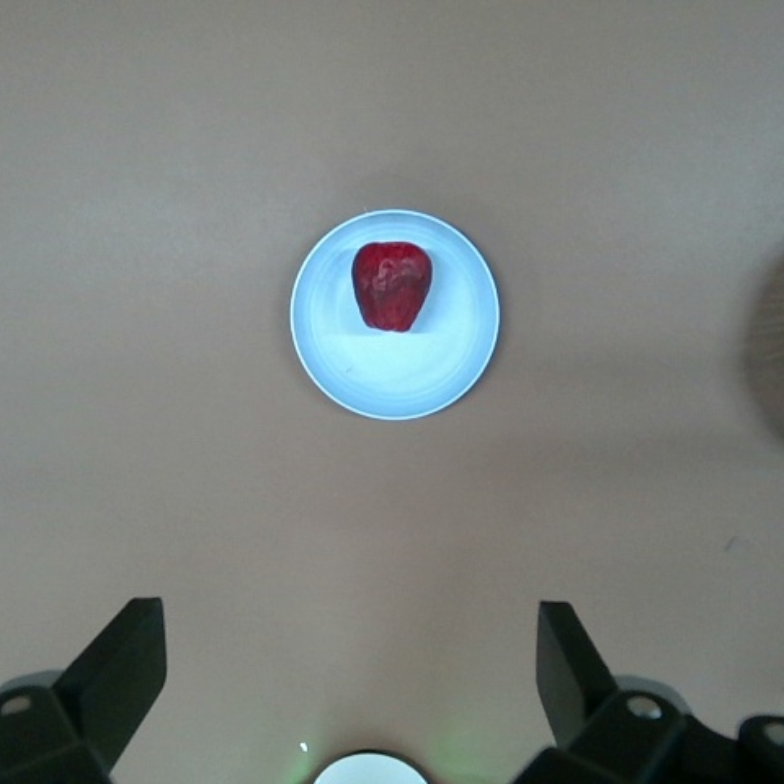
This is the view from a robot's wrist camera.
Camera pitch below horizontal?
~80°.
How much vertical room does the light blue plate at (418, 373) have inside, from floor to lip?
~15 millimeters.
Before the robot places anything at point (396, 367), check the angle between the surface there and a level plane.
~2°.
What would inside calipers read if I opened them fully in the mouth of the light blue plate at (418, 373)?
~184 millimeters.
